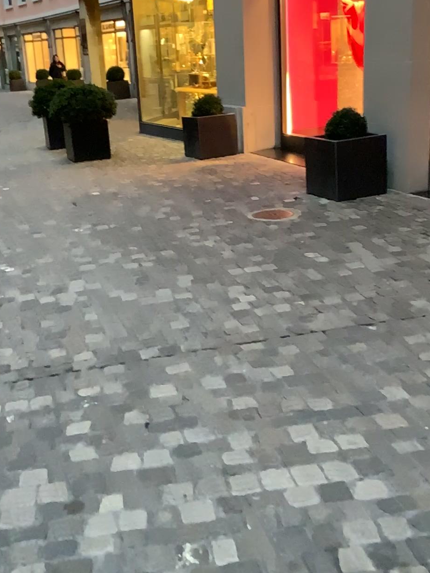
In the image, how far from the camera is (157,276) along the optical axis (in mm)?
4356

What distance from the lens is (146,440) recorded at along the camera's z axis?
258 cm

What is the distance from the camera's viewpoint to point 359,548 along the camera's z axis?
6.47ft

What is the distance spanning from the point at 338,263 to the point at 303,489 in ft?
7.63

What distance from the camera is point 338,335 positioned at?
11.1 feet

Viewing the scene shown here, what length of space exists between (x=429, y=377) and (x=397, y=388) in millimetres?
156

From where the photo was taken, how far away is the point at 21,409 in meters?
2.88

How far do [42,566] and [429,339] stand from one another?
1.95m

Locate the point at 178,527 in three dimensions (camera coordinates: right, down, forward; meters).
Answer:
(-0.10, 0.67, 2.10)

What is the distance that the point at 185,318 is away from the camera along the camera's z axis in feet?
12.1

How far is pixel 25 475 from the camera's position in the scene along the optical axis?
242 cm

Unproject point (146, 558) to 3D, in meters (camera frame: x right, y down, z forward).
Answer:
(-0.18, 0.71, 1.98)

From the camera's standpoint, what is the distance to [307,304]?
3.78 m

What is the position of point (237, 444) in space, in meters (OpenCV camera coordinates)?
(0.08, 0.53, 2.52)

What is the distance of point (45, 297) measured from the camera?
13.6ft
